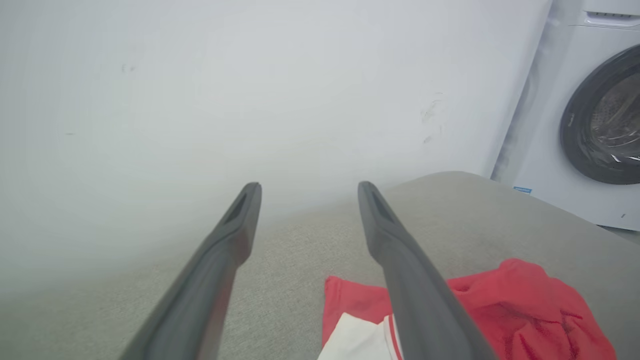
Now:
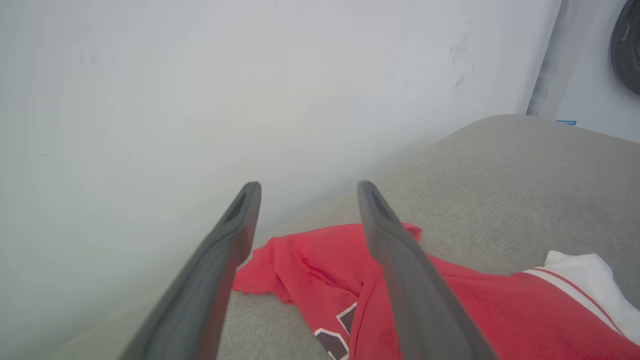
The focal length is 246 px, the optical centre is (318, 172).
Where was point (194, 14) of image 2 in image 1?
[184, 44]
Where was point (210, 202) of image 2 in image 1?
[170, 202]
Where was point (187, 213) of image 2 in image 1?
[146, 209]
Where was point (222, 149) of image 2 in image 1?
[189, 156]
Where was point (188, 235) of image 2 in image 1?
[143, 231]
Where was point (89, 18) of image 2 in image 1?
[95, 32]
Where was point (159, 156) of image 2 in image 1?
[130, 153]
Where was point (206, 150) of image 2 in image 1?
[174, 154]
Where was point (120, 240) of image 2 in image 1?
[76, 226]
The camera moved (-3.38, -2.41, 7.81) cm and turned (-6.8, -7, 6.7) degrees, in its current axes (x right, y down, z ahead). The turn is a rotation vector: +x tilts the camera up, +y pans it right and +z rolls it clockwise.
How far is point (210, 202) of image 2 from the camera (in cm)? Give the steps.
In image 1: (170, 202)
Lens distortion: small
With the camera's turn undone = (170, 202) rotated by (6.8, 7, -6.7) degrees = (212, 186)
Disparity in y = 186 - 202 = -16 px
Pixels from centre = 186 - 172 = 14 px
Depth = (focal length * move down - pixels from centre * move ahead) / disparity = (246 * (-2.41) - 14 * 7.81) / (-16) = (-592.86 - 109.34) / (-16) = -702.2 / (-16) = 43.9 cm
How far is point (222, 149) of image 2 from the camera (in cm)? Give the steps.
In image 1: (189, 156)
Lens distortion: small
With the camera's turn undone = (189, 156) rotated by (6.8, 7, -6.7) degrees = (221, 141)
Disparity in y = 141 - 149 = -8 px, too small to triangulate
Depth: about 41.1 cm
